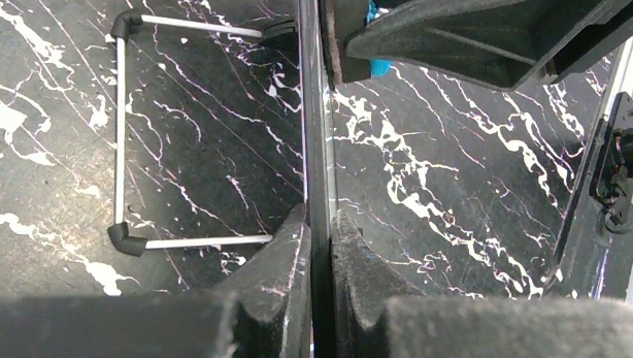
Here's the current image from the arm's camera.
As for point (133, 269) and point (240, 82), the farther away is point (240, 82).
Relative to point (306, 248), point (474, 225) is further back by 316 mm.
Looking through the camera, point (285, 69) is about 355 mm away.
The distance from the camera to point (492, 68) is 195 mm.
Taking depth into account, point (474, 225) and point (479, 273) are 45 mm apart.
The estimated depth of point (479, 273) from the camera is 416 mm.
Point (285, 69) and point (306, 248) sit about 268 mm from each other.
